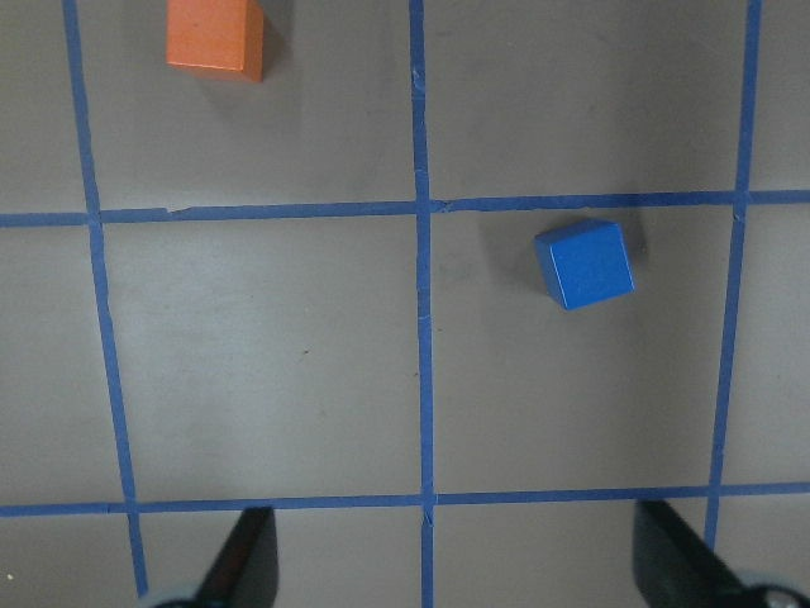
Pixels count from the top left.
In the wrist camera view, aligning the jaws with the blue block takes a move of 0.106 meters to the right and 0.063 meters up.
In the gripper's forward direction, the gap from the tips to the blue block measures 0.243 meters.
